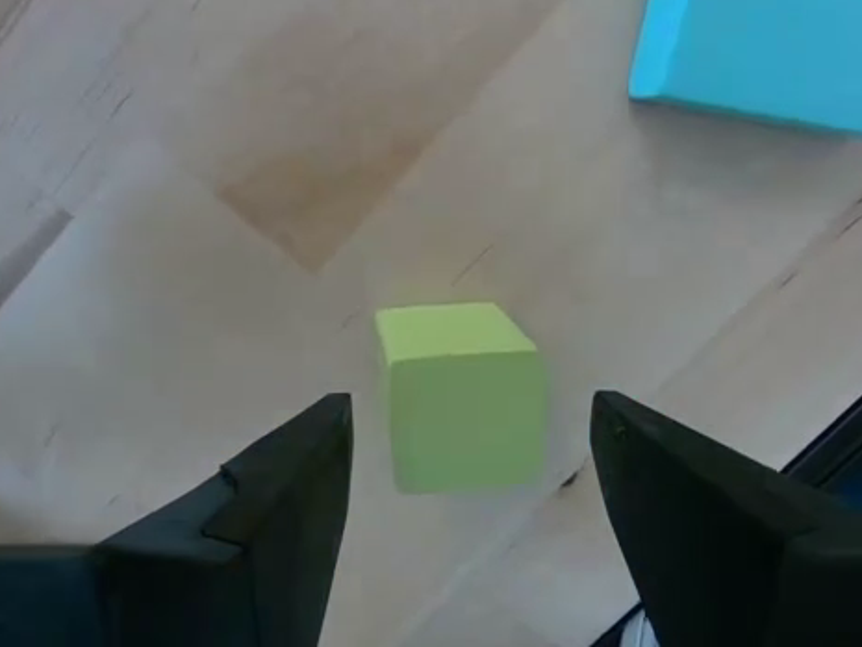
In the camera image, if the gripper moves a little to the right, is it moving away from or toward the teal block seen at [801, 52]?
toward
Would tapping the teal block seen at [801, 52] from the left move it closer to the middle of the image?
no
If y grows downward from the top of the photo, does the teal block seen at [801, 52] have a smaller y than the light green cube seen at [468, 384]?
yes
